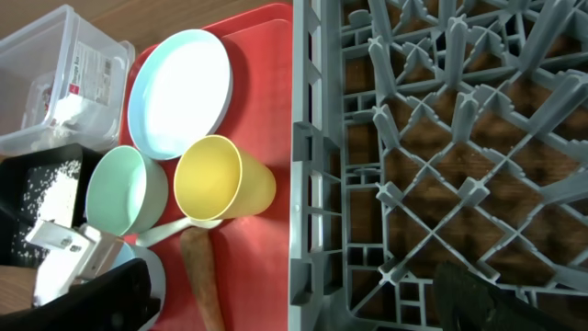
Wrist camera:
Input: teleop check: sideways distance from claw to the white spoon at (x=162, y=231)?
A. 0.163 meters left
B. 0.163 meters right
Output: A
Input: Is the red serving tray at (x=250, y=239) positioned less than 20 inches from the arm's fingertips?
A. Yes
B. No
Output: A
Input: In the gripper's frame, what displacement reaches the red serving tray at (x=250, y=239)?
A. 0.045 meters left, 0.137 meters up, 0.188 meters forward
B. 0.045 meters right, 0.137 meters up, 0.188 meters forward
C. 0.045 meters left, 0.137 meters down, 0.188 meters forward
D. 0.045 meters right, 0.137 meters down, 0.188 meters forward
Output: C
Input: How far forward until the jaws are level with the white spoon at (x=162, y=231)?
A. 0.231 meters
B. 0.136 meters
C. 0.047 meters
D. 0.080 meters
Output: A
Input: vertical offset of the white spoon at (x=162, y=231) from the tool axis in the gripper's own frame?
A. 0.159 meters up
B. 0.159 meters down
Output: B
